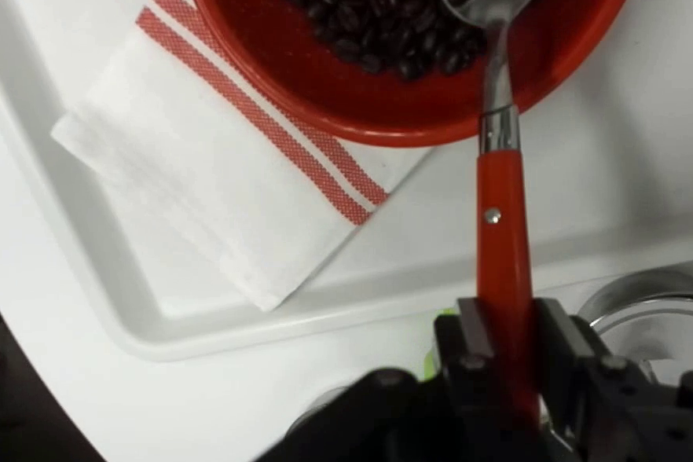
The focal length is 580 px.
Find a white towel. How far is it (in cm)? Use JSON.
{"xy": [264, 188], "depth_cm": 30.6}
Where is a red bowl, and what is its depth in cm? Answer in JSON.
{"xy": [372, 109], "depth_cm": 24.3}
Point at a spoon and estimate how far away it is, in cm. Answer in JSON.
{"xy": [509, 266], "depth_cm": 16.4}
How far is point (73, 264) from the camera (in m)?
0.322
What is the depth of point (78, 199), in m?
0.319
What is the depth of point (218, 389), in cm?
38.6
